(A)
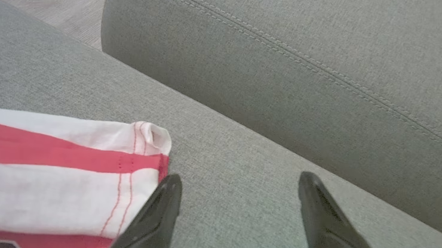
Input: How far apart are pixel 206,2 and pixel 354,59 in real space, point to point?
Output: 16.1 cm
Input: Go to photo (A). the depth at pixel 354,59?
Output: 29.5 cm
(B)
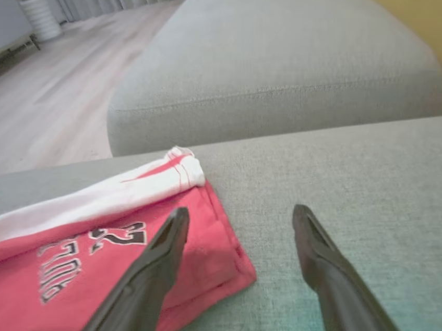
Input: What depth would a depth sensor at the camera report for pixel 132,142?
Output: 43.8 cm
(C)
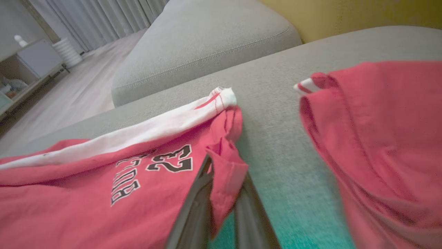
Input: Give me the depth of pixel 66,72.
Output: 239.7 cm
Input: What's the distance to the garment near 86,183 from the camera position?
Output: 13.3 cm
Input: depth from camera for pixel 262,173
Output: 12.0 cm
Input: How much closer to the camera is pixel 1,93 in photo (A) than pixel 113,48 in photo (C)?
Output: 234.4 cm
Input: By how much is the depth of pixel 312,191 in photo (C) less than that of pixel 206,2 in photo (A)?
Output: 21.6 cm
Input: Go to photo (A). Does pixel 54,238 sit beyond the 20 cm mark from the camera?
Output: Nope
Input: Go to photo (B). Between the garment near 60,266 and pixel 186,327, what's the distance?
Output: 7.6 cm
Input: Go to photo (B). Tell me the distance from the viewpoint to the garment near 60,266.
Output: 13.6 cm
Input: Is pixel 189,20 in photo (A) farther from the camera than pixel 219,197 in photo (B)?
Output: Yep
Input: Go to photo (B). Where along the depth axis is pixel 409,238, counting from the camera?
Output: 12.6 cm
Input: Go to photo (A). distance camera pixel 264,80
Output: 31.5 cm
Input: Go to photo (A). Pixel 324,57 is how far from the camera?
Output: 29.8 cm
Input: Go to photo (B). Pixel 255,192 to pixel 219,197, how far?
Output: 2.6 cm
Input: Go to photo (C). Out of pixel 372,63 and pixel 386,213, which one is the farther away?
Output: Pixel 372,63
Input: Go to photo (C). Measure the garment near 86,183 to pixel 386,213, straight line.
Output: 18.8 cm
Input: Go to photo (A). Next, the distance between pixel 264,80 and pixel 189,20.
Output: 10.1 cm
